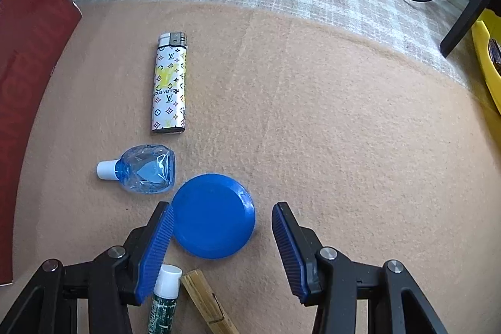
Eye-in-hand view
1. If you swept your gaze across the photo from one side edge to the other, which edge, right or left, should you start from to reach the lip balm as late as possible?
right
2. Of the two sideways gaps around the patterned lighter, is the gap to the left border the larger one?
no
